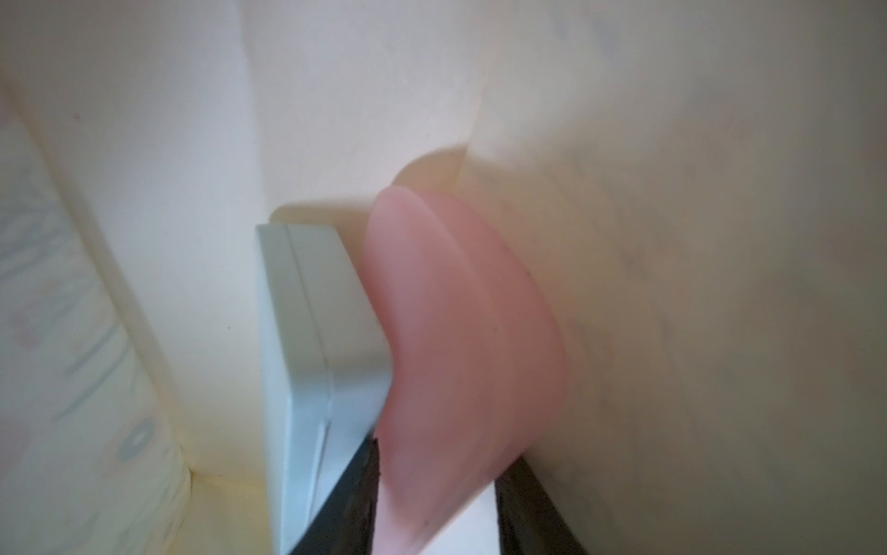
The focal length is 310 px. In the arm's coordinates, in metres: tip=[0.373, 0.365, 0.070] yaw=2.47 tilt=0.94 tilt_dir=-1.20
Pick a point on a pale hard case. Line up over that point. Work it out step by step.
Pale hard case: pixel (312, 336)
Going straight down, the gripper lands at: (439, 453)
Gap right in the picture ≈ -0.011 m
Gap up in the picture ≈ 0.037 m
Picture right, in the arm's axes = (cos(yaw), sin(yaw)) = (cos(2.47), sin(2.47)) = (-0.783, 0.622)
Picture up, in the arm's axes = (-sin(yaw), cos(yaw)) = (-0.622, -0.783)
Move = gap right × picture right + gap up × picture up = -0.011 × (-0.783, 0.622) + 0.037 × (-0.622, -0.783) = (-0.014, -0.036) m
Target = tip + move = (0.373, 0.365) + (-0.014, -0.036) = (0.359, 0.329) m
Length of the move = √((-0.014)² + (-0.036)²) = 0.039 m
Lined up already (within 0.02 m)? 0.039 ≥ 0.02, so no
